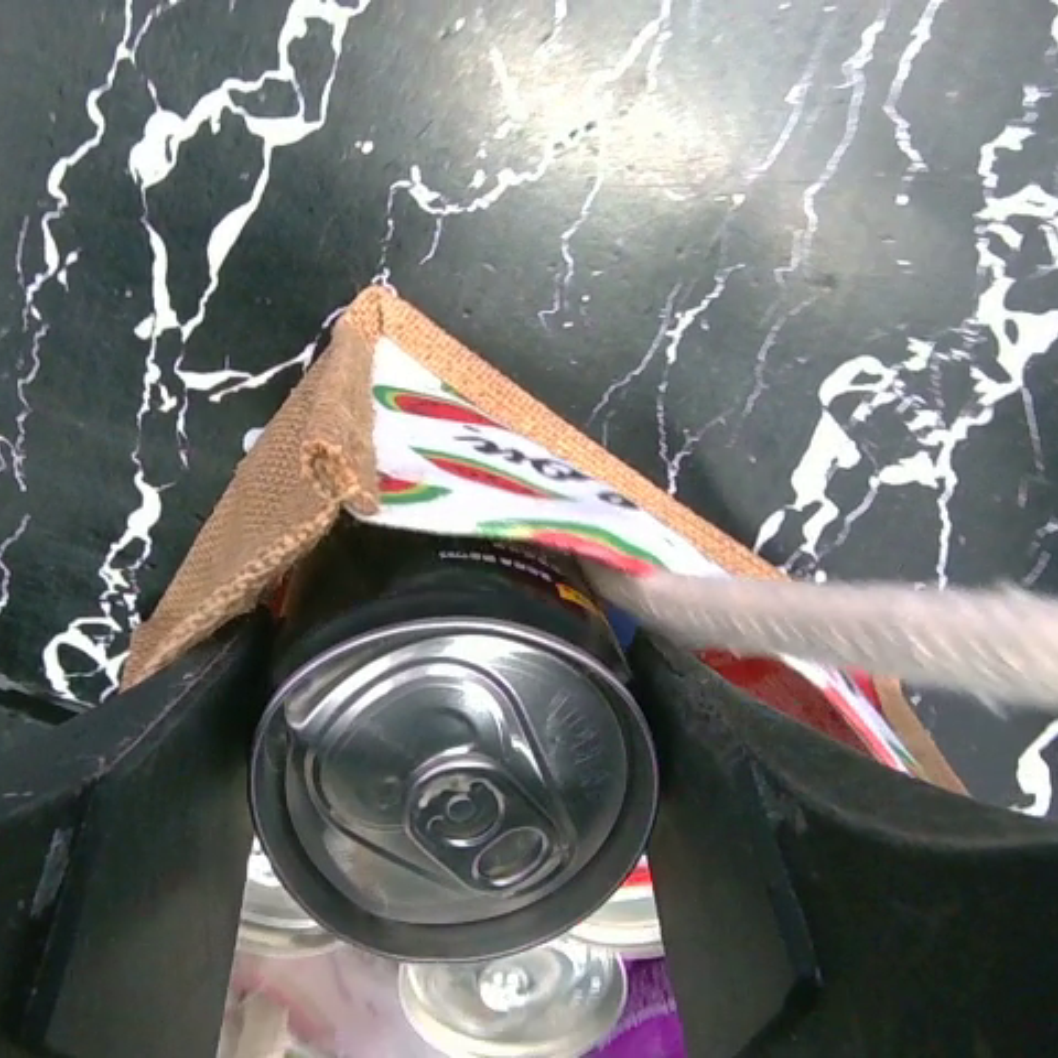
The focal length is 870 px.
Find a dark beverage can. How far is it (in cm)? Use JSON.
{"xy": [455, 770], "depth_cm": 11.4}
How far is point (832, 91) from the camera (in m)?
0.235
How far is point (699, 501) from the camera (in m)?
0.280
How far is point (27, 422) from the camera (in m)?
0.264
